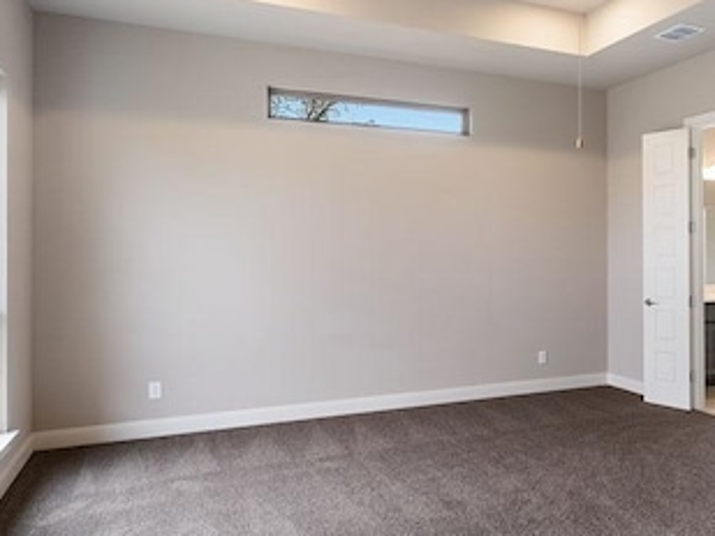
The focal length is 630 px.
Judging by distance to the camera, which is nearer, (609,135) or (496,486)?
(496,486)

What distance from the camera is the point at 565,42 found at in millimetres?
4942

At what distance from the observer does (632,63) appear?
5.06m

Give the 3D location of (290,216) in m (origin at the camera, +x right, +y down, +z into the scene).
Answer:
(-0.47, -0.42, 5.18)

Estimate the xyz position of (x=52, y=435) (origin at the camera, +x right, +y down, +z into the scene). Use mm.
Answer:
(-1983, 1131, 4859)

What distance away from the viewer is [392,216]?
212 inches

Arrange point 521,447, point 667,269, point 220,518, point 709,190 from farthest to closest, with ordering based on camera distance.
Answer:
point 709,190 → point 667,269 → point 521,447 → point 220,518

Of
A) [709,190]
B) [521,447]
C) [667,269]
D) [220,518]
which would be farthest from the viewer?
[709,190]

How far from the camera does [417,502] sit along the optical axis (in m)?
3.46

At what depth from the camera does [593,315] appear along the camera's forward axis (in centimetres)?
591

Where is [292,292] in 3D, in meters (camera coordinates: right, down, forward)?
(-0.45, 0.18, 5.21)

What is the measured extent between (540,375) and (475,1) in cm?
338

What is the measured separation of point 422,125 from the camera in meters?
5.45

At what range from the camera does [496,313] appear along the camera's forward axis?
5.64 meters

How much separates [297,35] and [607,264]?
11.7ft

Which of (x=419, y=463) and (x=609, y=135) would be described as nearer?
(x=419, y=463)

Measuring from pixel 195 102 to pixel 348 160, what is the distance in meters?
1.19

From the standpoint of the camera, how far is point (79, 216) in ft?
16.0

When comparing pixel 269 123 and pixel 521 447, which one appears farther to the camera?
pixel 269 123

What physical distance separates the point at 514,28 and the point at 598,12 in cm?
74

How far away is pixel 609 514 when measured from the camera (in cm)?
307

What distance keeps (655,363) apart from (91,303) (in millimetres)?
4479

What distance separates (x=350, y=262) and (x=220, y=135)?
138 cm
